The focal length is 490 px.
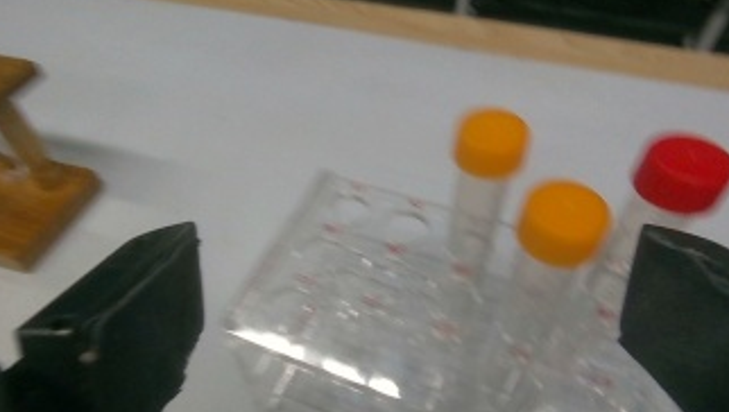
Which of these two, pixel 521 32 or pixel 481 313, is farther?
pixel 521 32

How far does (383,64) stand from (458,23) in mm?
131

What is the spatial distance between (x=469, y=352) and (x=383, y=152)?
18.8 cm

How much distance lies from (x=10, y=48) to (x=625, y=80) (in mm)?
500

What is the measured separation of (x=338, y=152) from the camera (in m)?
0.319

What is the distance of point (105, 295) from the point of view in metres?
0.064

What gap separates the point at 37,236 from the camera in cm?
25.4

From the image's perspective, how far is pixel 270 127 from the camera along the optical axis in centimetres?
33.8

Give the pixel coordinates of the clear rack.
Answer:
[392,333]

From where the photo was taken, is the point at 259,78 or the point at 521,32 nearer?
the point at 259,78

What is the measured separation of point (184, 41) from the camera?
419 millimetres

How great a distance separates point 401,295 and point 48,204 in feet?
0.706

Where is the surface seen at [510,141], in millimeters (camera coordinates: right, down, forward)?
(40, -18, 136)

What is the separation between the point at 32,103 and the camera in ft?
1.186

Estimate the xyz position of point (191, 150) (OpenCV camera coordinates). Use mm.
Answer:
(-113, -36, 322)

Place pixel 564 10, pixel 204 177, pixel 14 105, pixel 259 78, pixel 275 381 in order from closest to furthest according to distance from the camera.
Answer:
pixel 275 381 → pixel 14 105 → pixel 204 177 → pixel 259 78 → pixel 564 10

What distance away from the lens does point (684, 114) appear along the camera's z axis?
1.127 feet

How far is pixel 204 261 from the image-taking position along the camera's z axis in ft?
0.852
